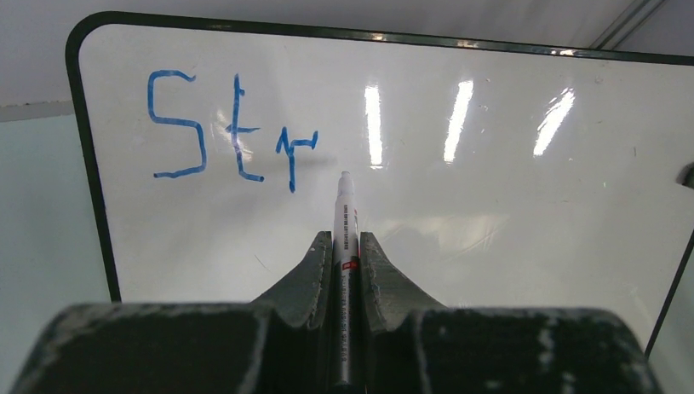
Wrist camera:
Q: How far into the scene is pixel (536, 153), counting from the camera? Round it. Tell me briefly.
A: Roughly 0.24 meters.
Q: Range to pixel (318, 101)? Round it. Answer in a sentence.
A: The camera is 0.21 meters from pixel (318, 101).
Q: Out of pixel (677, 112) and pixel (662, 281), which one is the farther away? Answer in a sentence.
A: That's pixel (662, 281).
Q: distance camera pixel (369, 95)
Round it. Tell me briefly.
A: Roughly 0.21 meters.
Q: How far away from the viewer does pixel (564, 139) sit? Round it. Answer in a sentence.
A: I'd estimate 0.24 meters.
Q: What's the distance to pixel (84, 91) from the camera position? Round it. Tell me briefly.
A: Roughly 0.19 meters from the viewpoint.
